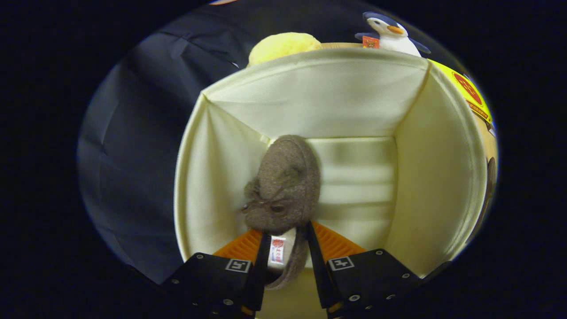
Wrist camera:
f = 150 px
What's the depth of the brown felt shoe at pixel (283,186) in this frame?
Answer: Approx. 146 millimeters
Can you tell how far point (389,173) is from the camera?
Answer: Approx. 168 millimeters
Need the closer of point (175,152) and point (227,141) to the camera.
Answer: Point (227,141)
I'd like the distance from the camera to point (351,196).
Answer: Approx. 186 millimeters
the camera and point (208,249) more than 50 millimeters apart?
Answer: Yes
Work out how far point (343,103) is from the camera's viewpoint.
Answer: Approx. 110 millimeters
